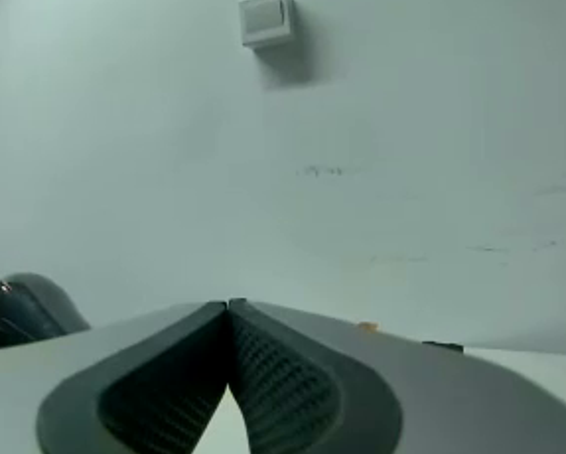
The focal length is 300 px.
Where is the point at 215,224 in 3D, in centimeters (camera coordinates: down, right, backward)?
(-0.3, -13.0, -58.1)

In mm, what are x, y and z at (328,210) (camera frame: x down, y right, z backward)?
(-27, 76, -508)

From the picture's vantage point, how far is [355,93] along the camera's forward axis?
43.9 centimetres

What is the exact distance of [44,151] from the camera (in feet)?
2.328

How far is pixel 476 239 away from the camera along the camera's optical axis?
1.482ft

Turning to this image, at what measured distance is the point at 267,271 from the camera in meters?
0.576

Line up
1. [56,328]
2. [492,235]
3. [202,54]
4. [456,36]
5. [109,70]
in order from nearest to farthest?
[56,328], [456,36], [492,235], [202,54], [109,70]

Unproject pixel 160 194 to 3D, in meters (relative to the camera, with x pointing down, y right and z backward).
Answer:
(-0.064, -0.261, -0.603)

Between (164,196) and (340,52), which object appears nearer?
(340,52)

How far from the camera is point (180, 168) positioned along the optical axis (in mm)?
570

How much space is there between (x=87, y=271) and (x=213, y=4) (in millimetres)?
787

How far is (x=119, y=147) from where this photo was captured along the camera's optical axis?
60.7cm

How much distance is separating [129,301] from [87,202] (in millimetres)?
289

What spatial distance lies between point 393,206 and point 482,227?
0.143 meters

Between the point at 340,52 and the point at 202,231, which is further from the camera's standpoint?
the point at 202,231

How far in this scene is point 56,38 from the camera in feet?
1.914

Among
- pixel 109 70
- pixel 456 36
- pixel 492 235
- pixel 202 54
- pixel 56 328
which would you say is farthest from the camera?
pixel 109 70

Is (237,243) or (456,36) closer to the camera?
(456,36)

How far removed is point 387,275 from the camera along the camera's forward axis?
1.673 ft

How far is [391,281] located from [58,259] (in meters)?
0.948

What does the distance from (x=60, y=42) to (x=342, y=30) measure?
2.551 feet

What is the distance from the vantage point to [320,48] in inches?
16.93

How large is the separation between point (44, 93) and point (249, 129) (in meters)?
0.704
